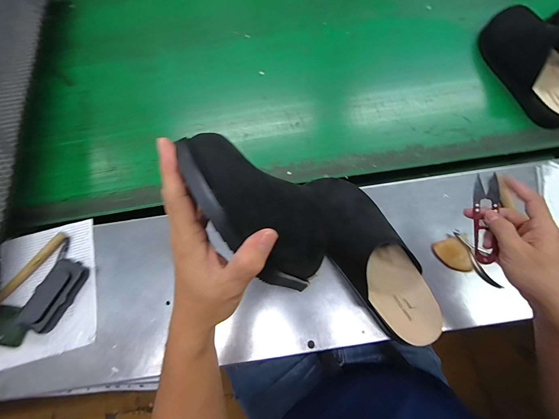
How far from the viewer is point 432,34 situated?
658 mm

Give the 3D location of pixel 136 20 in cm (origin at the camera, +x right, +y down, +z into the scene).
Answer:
(-37.3, -49.3, 72.0)

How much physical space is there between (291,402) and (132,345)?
276 mm

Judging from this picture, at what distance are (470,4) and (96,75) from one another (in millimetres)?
878

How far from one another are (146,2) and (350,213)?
0.789m

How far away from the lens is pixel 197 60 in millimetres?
643

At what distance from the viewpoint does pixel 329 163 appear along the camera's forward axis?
1.719 feet

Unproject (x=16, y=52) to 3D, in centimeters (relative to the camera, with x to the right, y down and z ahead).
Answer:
(-52.1, -31.1, 54.6)

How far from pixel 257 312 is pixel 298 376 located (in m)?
0.157

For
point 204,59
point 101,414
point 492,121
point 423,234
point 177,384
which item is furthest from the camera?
point 101,414

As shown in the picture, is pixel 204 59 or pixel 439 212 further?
pixel 204 59

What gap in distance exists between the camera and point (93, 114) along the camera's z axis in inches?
24.02

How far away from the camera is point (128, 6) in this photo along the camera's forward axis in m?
0.728

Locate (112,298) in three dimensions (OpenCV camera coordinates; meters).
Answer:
(-0.269, 0.143, 0.443)

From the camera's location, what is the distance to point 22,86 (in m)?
0.525

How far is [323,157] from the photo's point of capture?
20.94 inches

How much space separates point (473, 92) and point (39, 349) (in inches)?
35.86

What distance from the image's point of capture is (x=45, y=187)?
52.5cm

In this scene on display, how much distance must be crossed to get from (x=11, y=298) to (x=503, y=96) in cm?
97.5

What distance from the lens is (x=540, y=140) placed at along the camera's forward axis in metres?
0.520

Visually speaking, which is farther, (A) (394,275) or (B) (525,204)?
(A) (394,275)

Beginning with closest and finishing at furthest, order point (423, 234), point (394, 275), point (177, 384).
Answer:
point (177, 384) → point (394, 275) → point (423, 234)
